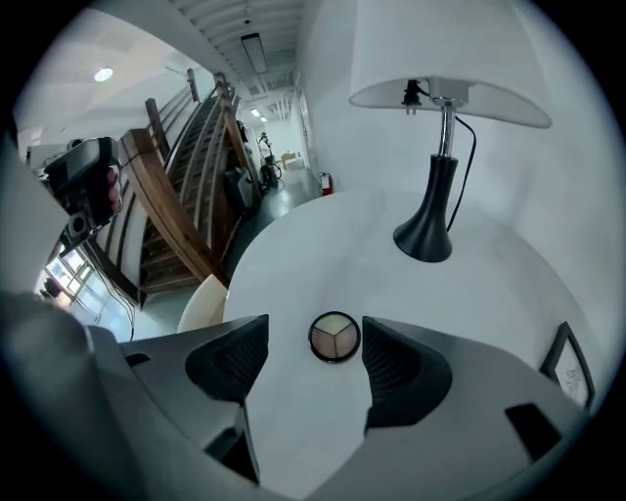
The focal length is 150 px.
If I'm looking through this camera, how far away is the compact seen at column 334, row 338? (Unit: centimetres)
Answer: 13.6 centimetres
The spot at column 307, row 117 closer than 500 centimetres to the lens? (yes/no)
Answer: Yes
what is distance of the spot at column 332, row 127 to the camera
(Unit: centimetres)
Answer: 119.9 centimetres
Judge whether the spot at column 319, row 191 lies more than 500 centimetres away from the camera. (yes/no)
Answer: No
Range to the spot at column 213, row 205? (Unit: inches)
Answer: 53.9 inches
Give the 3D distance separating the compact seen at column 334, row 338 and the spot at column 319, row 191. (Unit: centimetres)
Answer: 256.3 centimetres
